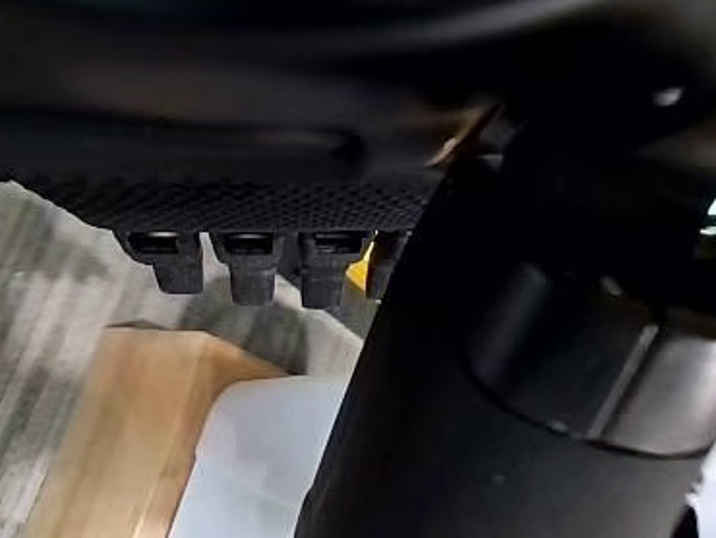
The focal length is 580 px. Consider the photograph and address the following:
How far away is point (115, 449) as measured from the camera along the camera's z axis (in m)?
0.473

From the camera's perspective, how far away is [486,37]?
54mm

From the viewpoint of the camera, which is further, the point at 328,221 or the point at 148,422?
the point at 148,422

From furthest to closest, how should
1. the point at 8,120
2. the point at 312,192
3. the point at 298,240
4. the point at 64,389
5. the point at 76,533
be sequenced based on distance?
the point at 64,389 > the point at 76,533 > the point at 298,240 > the point at 312,192 > the point at 8,120

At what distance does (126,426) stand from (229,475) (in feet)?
0.429

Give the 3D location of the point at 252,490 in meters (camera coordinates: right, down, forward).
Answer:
(-0.072, 0.154, 0.382)

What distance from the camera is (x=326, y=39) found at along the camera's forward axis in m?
0.053

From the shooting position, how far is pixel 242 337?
68.8cm

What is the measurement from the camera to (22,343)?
0.505 m

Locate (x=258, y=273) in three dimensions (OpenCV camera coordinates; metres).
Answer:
(-0.030, 0.002, 0.177)

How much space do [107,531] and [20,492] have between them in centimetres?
12.3

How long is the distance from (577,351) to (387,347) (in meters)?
0.019

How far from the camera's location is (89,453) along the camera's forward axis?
0.489m

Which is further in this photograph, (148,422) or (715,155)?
(148,422)

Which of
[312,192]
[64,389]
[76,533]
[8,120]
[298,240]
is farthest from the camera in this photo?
[64,389]

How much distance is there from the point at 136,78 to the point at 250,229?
44 millimetres

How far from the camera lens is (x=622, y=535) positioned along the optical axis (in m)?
0.061

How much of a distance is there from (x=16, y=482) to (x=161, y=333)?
197mm

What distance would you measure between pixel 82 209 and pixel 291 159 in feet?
0.134

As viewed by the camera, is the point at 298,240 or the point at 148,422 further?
the point at 148,422

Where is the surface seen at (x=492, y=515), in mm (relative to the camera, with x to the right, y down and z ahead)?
(14, 26, 59)

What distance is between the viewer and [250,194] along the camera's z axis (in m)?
0.086

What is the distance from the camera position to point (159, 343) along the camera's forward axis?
506mm
